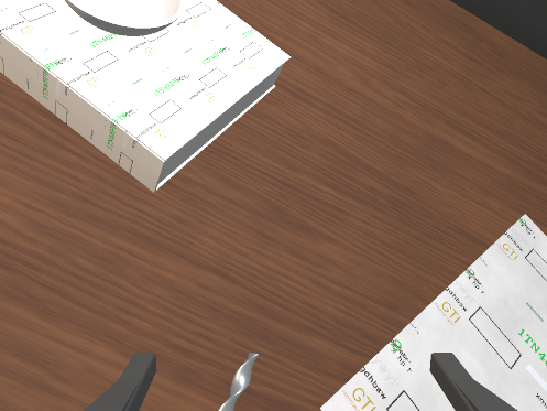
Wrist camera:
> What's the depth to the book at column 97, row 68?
11.3 inches
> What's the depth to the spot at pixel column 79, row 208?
10.6 inches
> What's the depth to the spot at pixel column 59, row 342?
8.9 inches
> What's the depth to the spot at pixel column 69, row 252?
9.9 inches
